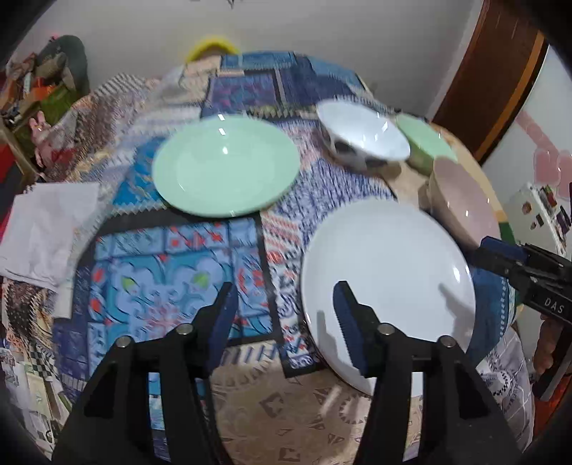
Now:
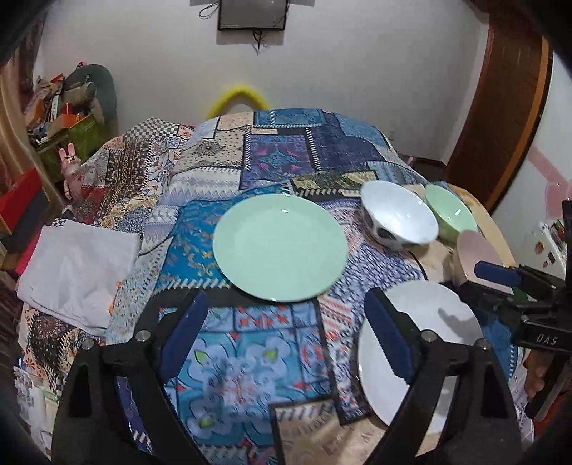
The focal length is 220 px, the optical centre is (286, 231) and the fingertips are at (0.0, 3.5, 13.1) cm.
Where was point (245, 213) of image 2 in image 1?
[190, 135]
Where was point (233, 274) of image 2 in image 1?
[169, 194]
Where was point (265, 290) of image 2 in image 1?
[198, 205]
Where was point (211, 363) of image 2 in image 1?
[138, 291]
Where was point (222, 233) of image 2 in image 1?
[163, 156]
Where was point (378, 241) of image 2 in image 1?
[338, 159]
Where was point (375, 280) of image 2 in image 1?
[331, 196]
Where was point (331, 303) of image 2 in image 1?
[276, 220]
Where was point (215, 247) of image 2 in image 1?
[155, 169]
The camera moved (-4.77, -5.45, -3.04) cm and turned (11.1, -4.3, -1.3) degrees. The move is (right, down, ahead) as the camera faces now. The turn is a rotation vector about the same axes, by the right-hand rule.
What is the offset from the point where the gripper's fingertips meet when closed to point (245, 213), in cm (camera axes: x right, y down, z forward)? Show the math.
Match in image 1: (190, 135)
Lens distortion: too large to triangulate
Estimated depth ≈ 33.2 cm
Right of the camera = (x − centre x) × depth / focal length = (245 − 286) × 33.2 / 220 = -6.2 cm
Down from the camera = (y − centre y) × depth / focal length = (213 − 231) × 33.2 / 220 = -2.7 cm
Offset = (right, down, depth) − fingertips = (-6.2, -2.7, 33.2) − (0.0, 3.5, 13.1) = (-6.2, -6.2, 20.1) cm
Is that point where the fingertips would close? no
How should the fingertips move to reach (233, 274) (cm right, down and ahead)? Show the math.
Match in image 1: (169, 194)
Lens distortion: too large to triangulate
Estimated depth ≈ 25.9 cm
Right of the camera ≈ -6.4 cm
Down from the camera ≈ 5.3 cm
Offset = (right, down, depth) − fingertips = (-6.4, 5.3, 25.9) − (0.0, 3.5, 13.1) = (-6.4, 1.8, 12.8) cm
Is that point where the fingertips would close? no
